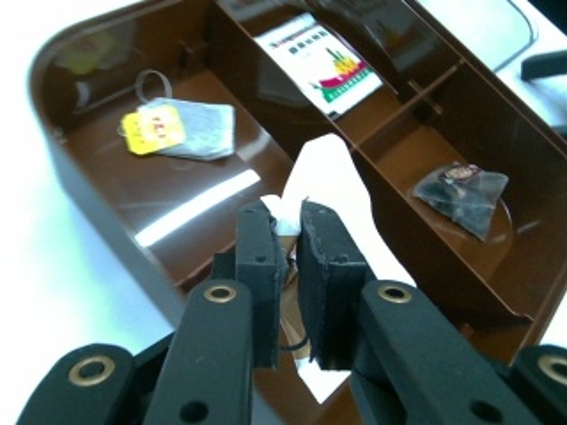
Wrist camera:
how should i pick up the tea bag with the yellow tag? pinch it gently so the thin bag doesn't tear.
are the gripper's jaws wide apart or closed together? closed together
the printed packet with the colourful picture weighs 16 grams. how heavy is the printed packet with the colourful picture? it weighs 16 grams.
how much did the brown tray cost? can't tell from the photo
Need the farther of the yellow-tagged tea bag @ (x=179, y=128) and the printed sachet @ (x=323, y=68) from the camera. Answer in a sentence. It's the printed sachet.
